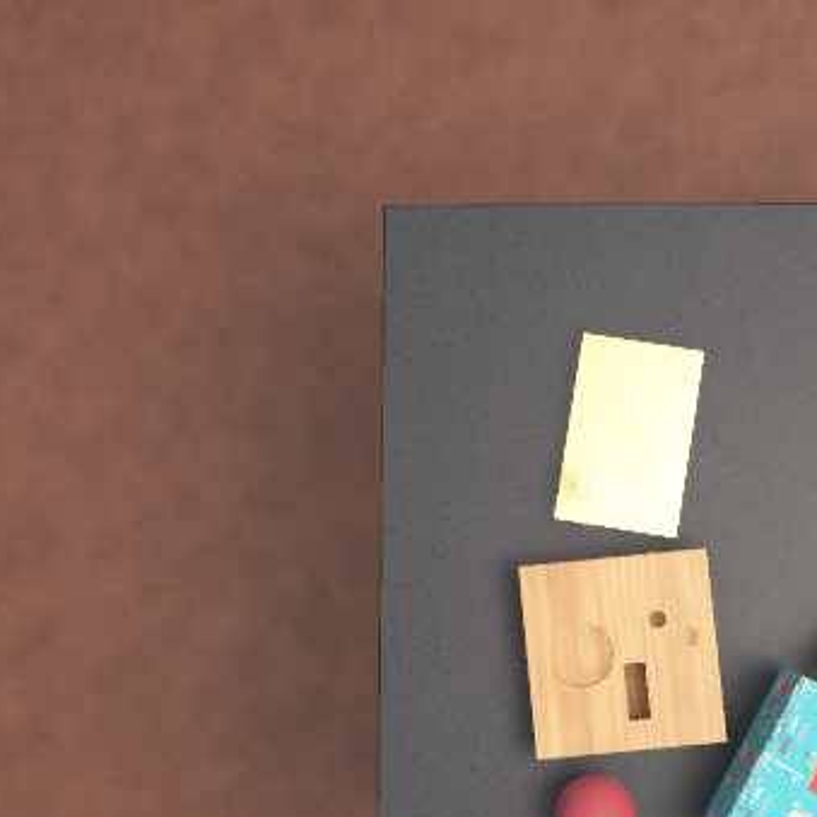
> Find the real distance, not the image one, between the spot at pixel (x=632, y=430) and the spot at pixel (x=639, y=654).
0.190 m
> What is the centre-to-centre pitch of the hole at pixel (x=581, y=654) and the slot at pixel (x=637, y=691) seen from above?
0.055 m
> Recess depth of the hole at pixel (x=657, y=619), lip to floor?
0.014 m
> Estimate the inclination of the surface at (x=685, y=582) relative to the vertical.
90°
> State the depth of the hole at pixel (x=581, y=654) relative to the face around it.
0.010 m
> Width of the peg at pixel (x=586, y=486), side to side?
0.019 m
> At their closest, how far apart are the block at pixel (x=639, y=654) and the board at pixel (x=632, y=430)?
0.011 m
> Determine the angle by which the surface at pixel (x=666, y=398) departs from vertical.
90°
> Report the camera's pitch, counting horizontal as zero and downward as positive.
81°
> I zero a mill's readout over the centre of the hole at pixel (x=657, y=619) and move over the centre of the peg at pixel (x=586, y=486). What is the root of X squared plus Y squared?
0.124 m
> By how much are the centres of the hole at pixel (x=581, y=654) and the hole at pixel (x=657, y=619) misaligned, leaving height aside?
0.069 m
